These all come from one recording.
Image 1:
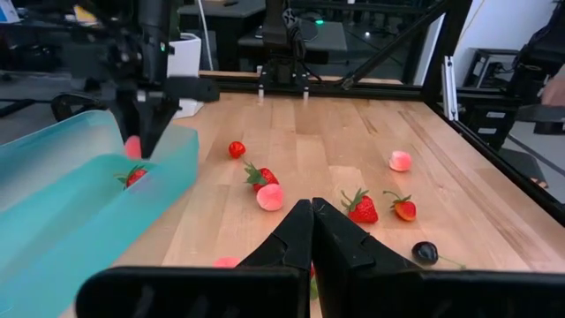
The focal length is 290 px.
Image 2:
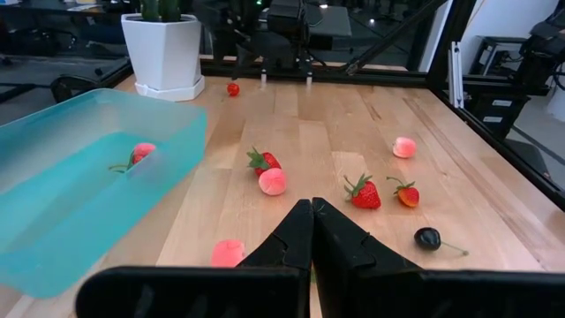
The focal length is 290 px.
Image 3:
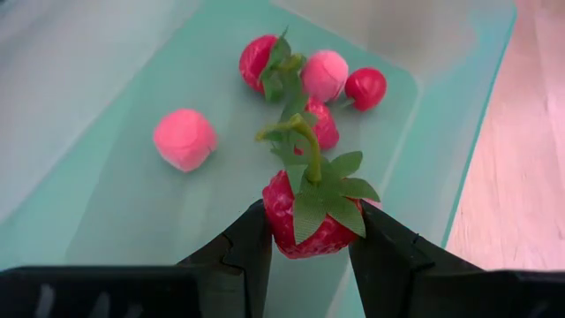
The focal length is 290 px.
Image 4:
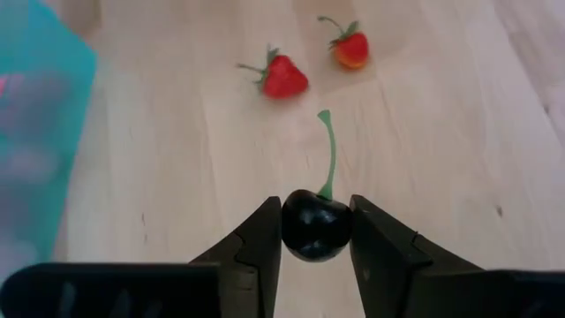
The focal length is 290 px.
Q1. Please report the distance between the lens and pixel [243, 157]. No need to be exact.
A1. Somewhere near 23 cm.

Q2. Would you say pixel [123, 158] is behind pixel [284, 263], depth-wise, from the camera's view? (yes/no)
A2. Yes

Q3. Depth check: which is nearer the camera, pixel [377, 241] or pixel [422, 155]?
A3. Should be pixel [377, 241].

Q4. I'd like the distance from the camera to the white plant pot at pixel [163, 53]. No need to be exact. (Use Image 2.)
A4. Looks like 49 cm.

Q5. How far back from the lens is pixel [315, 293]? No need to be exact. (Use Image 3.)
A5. Around 15 cm.

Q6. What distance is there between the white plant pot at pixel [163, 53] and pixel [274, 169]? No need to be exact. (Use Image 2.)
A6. Estimated: 31 cm.

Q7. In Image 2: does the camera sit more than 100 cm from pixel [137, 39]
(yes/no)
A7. No

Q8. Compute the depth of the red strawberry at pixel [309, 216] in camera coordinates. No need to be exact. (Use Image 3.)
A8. 8 cm from the camera.

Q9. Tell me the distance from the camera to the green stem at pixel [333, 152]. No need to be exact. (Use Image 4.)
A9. 21 cm from the camera.

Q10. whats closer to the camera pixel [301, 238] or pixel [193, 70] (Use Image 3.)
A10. Pixel [301, 238].

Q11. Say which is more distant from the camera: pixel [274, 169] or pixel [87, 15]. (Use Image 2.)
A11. It would be pixel [87, 15].

